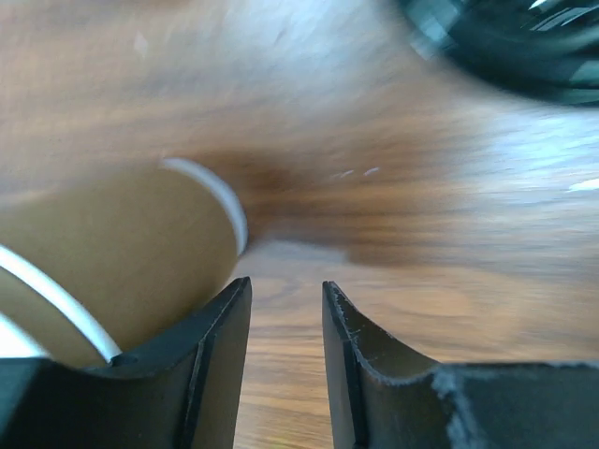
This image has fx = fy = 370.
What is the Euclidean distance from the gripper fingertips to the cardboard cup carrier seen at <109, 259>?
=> about 6.9 centimeters
